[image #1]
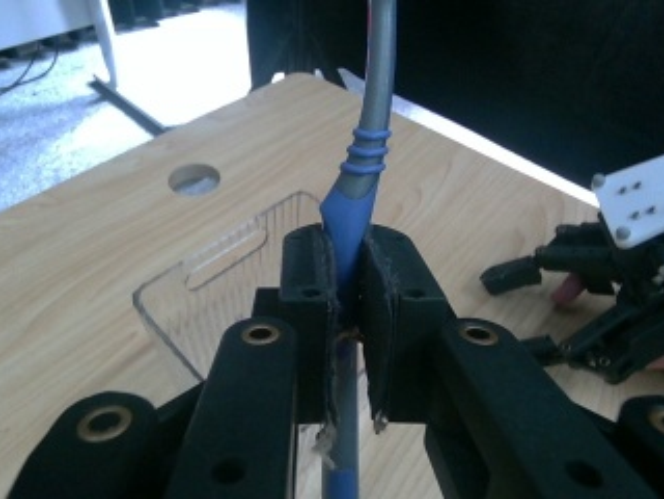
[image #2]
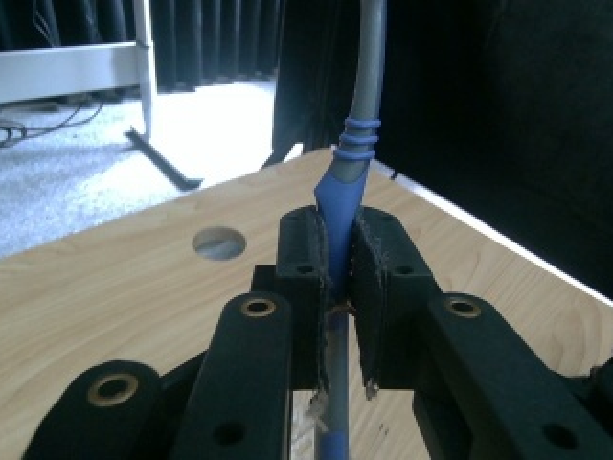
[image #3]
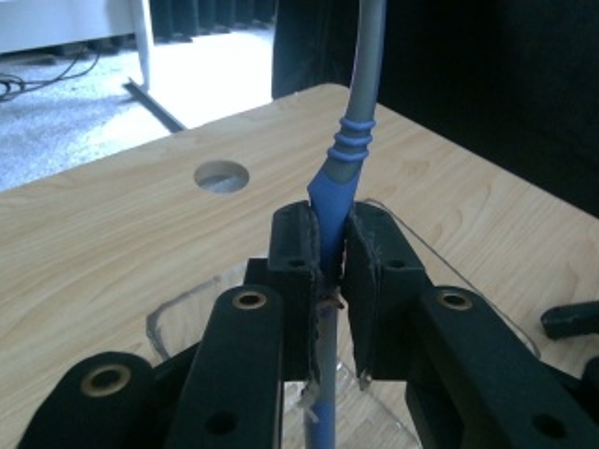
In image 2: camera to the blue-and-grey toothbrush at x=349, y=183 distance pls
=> The depth of the blue-and-grey toothbrush at x=349, y=183 is 0.097 m.
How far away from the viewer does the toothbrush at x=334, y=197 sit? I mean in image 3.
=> In camera coordinates, the toothbrush at x=334, y=197 has a depth of 0.098 m.
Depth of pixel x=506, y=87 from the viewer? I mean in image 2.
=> Pixel x=506, y=87 sits 1.161 m from the camera.
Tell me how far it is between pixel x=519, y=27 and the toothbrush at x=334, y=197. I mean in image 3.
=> A string stretched from pixel x=519, y=27 to the toothbrush at x=334, y=197 would measure 1.247 m.
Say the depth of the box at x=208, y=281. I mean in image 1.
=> The z-distance from the camera to the box at x=208, y=281 is 0.232 m.
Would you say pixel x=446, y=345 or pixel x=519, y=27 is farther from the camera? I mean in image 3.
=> Of pixel x=446, y=345 and pixel x=519, y=27, the one farther from the camera is pixel x=519, y=27.
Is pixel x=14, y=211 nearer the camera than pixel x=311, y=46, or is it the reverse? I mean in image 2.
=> Weighing pixel x=14, y=211 against pixel x=311, y=46 for camera distance, the nearer is pixel x=14, y=211.
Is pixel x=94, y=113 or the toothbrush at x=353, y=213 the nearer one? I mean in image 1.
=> Between the toothbrush at x=353, y=213 and pixel x=94, y=113, the nearer to the camera turns out to be the toothbrush at x=353, y=213.
